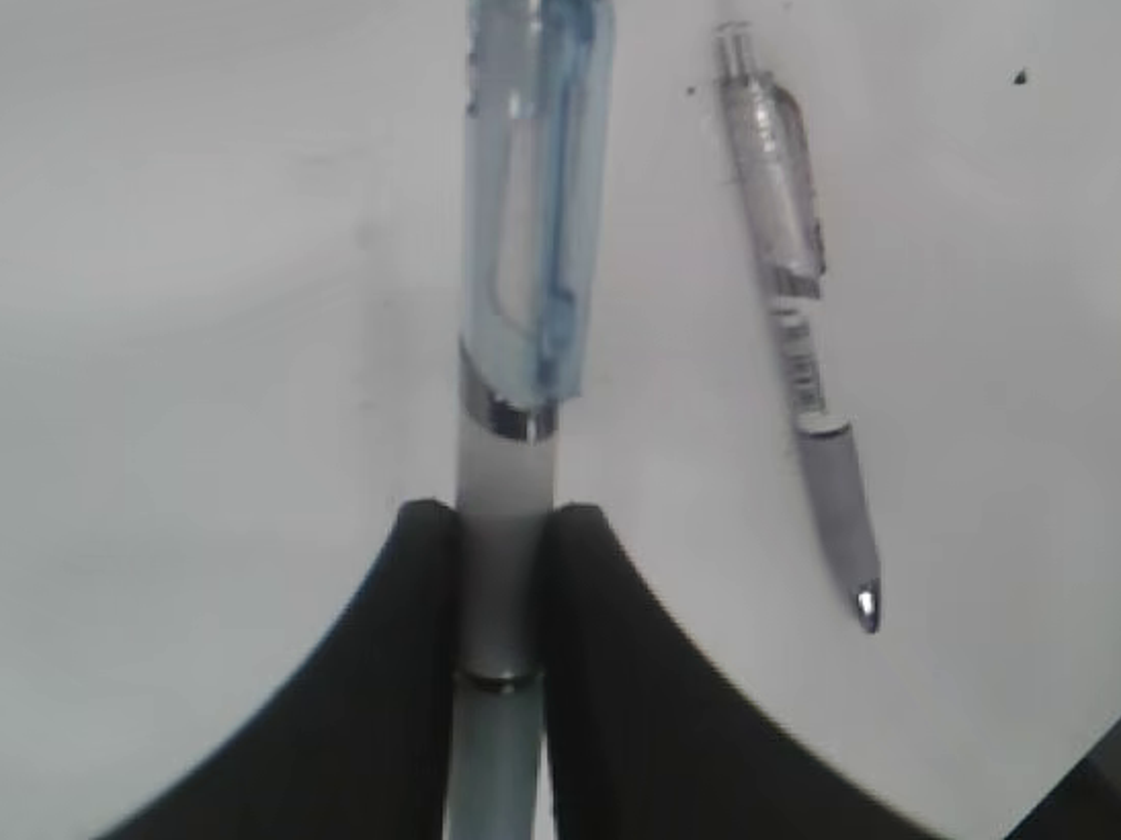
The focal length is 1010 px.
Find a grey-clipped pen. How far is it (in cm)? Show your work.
Location: (765, 132)
Endpoints: (743, 23), (870, 632)
Apparent size = sqrt((870 - 743)^2 + (632 - 23)^2) = 622 px
Physical size ≈ 14.7 cm
Depth = focal length * physical size / apparent size = 1010 * 14.7 / 622 = 23.9 cm
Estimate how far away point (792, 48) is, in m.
0.22
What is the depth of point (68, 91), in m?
0.21
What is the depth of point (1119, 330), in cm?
24.3
